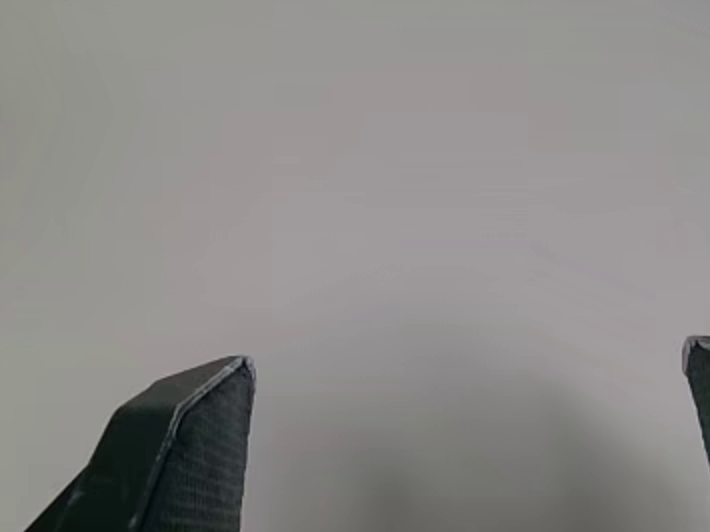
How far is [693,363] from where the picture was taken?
99 mm

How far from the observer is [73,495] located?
66 mm

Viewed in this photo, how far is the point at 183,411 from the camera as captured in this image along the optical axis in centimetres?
7.6

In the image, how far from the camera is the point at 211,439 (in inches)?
3.23
